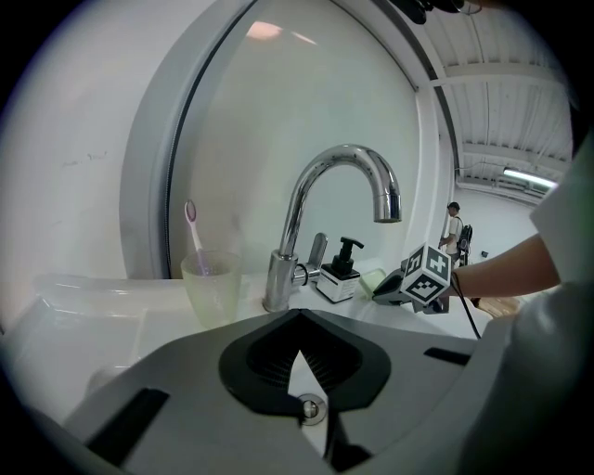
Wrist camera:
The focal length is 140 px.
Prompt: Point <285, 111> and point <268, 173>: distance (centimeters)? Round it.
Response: 22 centimeters

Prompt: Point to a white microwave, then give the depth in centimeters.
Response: Not in this picture

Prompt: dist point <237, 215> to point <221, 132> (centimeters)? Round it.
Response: 23 centimeters

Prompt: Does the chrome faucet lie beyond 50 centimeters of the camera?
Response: Nope

